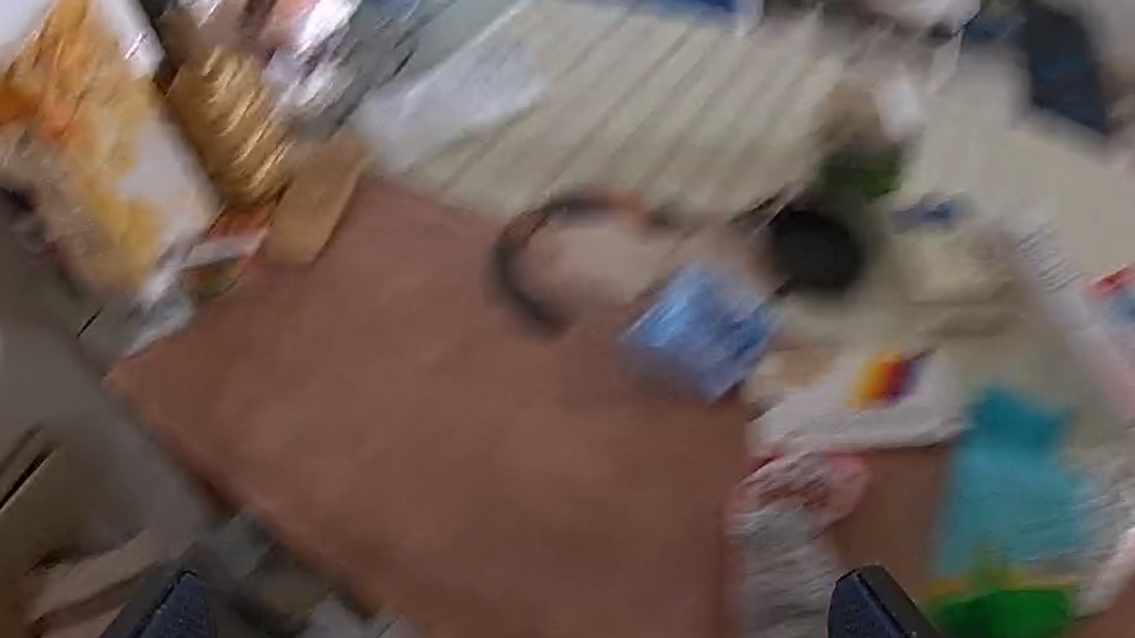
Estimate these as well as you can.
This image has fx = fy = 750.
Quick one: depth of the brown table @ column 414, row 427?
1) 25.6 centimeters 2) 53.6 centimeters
2

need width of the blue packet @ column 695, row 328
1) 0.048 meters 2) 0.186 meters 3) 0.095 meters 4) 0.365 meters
3

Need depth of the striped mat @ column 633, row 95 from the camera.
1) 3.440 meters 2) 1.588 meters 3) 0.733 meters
3

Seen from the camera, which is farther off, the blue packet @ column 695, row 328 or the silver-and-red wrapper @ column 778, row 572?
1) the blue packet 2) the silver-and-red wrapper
1

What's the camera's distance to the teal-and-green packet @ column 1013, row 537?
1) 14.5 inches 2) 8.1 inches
1

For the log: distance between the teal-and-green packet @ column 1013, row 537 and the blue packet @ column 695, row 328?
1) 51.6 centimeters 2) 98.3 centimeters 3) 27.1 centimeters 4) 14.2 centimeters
3

